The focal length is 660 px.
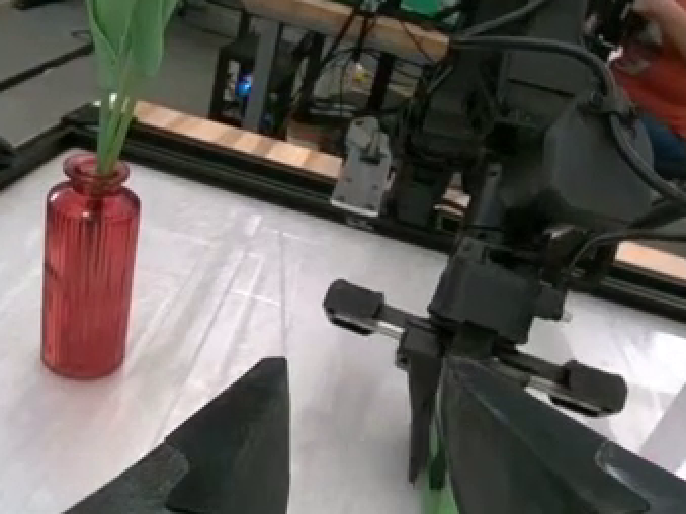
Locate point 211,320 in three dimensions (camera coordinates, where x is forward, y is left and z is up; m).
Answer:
(0.478, 0.098, -0.047)

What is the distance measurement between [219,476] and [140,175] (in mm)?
626

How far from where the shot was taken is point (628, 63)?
6.537 ft

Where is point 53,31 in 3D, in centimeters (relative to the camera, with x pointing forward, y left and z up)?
(377.8, 170.3, 132.3)

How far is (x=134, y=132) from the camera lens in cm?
71.0

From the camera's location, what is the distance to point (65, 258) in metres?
0.354

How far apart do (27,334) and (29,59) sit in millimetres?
3408

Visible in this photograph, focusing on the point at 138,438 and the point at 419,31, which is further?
the point at 419,31

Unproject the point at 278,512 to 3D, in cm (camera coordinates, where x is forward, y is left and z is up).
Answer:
(8.8, 0.9, -3.5)

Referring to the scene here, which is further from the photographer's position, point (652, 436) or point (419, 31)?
point (419, 31)

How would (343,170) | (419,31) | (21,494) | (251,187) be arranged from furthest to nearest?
(419,31) > (343,170) > (251,187) > (21,494)

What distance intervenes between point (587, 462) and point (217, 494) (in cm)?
3.9

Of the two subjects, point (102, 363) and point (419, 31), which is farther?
point (419, 31)

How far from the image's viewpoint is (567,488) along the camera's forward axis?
65 mm

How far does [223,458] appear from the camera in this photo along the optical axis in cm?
6.9

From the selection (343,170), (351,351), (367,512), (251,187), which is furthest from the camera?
(343,170)

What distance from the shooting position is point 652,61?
1949 mm

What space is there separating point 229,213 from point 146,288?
0.521 feet

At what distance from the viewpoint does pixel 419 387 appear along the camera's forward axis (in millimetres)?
389

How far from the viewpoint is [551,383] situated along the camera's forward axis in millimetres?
398

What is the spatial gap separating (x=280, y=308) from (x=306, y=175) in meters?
0.240

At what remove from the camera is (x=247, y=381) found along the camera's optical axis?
9.4 cm

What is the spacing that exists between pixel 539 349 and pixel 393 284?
136 millimetres
